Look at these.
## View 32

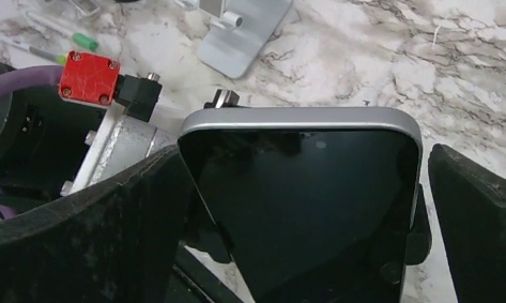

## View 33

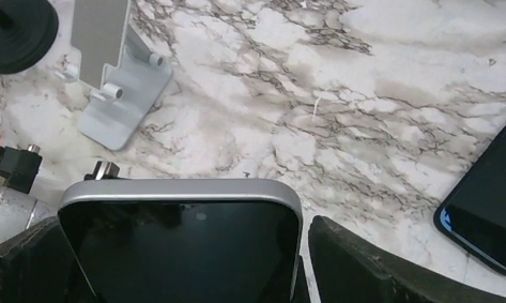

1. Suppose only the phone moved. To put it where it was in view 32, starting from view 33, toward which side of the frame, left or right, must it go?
Right.
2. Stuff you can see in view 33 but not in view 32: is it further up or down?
Up.
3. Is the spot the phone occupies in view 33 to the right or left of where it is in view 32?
Left.
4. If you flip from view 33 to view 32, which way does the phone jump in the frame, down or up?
Up.
